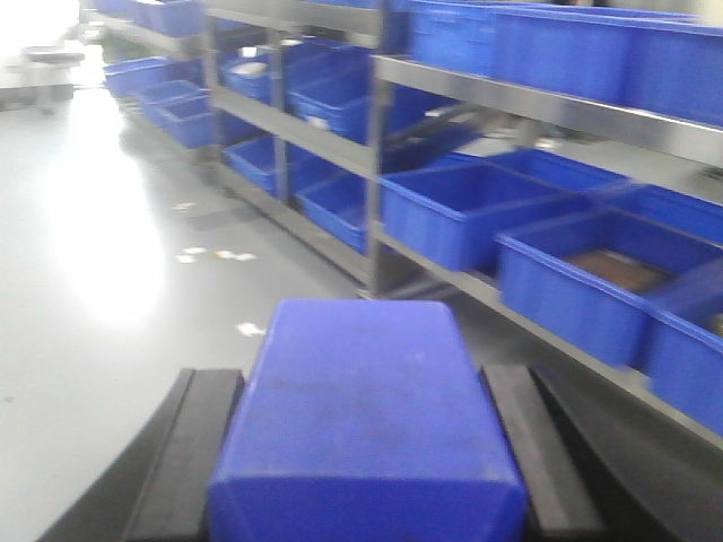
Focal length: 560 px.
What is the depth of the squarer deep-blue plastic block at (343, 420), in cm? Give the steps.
Real size ≈ 4.6 cm
Edges: (233, 420), (498, 420)
Size in the image = 498 - 233 = 265 px
Distance from the camera = focal length · real size / size in the image = 560 · 4.6 / 265 = 9.7 cm
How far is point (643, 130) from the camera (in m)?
1.05
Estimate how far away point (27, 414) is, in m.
1.65
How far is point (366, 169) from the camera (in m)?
1.86
